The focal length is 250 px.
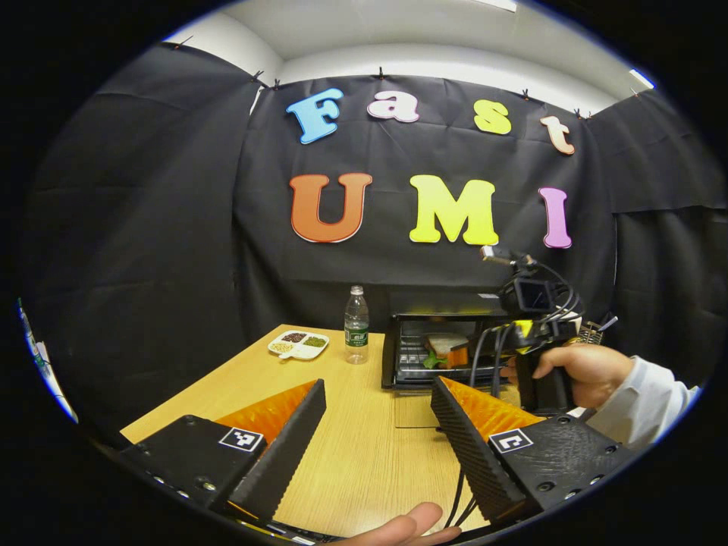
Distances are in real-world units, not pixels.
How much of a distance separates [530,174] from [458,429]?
1.033m

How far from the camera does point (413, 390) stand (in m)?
0.415

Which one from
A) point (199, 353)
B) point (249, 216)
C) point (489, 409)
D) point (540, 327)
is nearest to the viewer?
point (489, 409)

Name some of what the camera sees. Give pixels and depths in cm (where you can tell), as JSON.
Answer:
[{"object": "wooden desk", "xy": [349, 470]}, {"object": "oven", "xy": [432, 349]}, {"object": "small divided dish", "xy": [299, 344], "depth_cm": 60.3}, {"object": "water bottle", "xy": [356, 324]}]

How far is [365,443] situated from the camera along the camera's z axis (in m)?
0.277

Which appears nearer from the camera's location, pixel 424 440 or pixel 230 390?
pixel 424 440

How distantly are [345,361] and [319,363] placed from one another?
63 millimetres

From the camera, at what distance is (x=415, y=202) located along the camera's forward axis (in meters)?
0.782

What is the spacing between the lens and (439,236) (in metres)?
0.776

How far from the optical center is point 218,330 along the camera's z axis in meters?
0.722

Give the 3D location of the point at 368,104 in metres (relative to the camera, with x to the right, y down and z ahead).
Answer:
(-0.002, -0.791, 0.770)

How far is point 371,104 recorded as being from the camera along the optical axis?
0.770 metres

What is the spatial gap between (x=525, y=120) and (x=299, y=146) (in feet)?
3.306

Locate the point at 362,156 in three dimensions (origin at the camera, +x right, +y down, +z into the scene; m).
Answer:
(-0.012, -0.482, 0.792)

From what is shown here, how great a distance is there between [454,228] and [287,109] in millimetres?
887

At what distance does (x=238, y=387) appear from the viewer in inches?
15.27

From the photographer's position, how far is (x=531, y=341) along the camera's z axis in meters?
0.181

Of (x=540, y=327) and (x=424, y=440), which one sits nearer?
(x=540, y=327)
